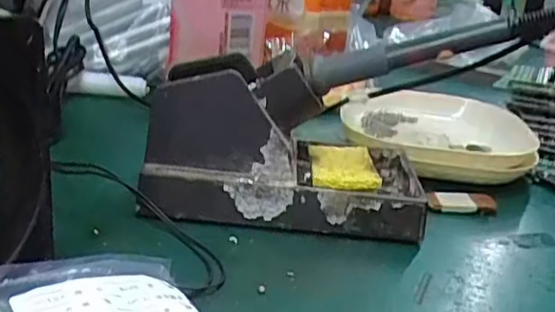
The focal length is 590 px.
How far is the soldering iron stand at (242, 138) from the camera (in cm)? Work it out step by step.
Edge pixels: (140, 172), (425, 200)
True span ~ 16.7 cm
Span in pixels = sqrt((425 - 140)**2 + (200 - 172)**2) = 286 px
Distance from the camera = focal length * true span / span in pixels = 590 * 16.7 / 286 = 34.5 cm
